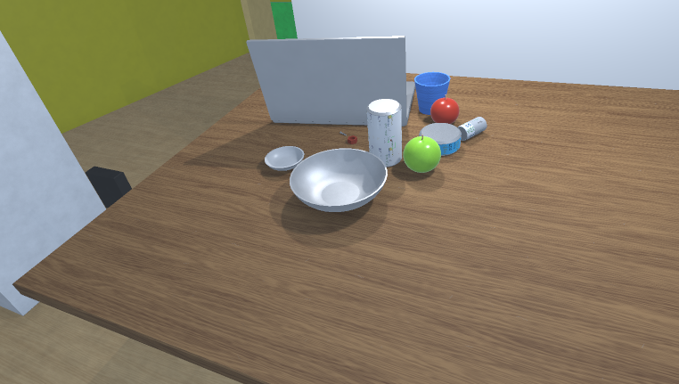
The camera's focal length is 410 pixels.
Which sits further from the lens, the bowl near (339, 179) or the spot at pixel (274, 121)? -> the spot at pixel (274, 121)
Does the spot at pixel (678, 46) or the battery near (472, 127) sit farther from the camera? -> the spot at pixel (678, 46)
Estimate the camera's range to the laptop near (331, 77). -> 89.9 cm
If I'm looking through this camera, how far away is the spot at pixel (293, 80)? -> 92.6 cm
